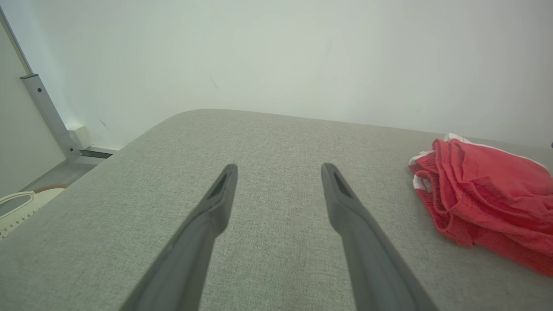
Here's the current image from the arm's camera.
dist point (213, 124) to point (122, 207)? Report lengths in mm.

224

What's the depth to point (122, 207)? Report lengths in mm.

238

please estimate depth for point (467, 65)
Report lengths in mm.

492

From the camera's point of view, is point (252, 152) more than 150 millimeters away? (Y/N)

Y.

